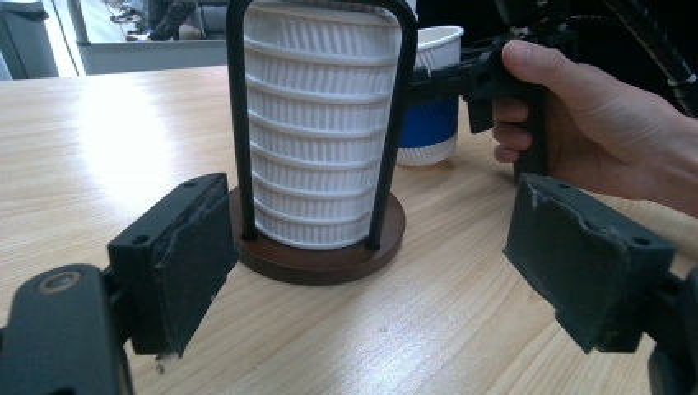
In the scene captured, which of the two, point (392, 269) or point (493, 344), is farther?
point (392, 269)

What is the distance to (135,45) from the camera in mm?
1559

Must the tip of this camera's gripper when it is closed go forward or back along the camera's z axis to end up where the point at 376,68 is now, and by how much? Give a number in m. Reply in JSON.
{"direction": "forward", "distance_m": 0.030}

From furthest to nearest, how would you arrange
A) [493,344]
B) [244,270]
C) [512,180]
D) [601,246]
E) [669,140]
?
[512,180] → [669,140] → [244,270] → [493,344] → [601,246]

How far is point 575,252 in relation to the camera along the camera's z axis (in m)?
0.08

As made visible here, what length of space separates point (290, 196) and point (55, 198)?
0.16 m

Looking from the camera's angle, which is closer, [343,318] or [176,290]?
[176,290]

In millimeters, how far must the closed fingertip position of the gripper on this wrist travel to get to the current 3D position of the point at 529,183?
42

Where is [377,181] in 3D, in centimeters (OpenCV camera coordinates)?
(1.3, -0.7, 16.7)

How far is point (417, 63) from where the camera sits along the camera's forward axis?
0.800ft

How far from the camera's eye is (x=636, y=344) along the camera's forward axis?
73 mm

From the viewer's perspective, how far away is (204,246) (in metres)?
0.09

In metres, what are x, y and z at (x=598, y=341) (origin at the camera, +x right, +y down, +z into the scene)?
(0.052, 0.030, 0.073)

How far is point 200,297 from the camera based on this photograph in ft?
0.28

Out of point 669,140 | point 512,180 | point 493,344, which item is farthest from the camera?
point 512,180

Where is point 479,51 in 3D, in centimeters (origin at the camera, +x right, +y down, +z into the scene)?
(9.5, -10.6, 25.9)

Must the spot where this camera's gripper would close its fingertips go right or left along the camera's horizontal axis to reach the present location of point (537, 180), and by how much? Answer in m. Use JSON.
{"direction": "right", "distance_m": 0.041}

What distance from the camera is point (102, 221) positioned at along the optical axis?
0.20 m

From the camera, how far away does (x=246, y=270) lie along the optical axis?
179 mm

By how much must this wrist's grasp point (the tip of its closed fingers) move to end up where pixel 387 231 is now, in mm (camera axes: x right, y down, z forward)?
(12, 17, 90)

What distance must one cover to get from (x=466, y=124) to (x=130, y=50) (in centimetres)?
167.6

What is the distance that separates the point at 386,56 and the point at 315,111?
3.5cm

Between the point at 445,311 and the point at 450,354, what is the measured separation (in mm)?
23

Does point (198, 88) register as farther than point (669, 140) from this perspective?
Yes

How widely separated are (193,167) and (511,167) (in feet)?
0.87

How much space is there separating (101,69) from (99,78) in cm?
137.7

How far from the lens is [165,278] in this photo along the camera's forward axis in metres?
0.07
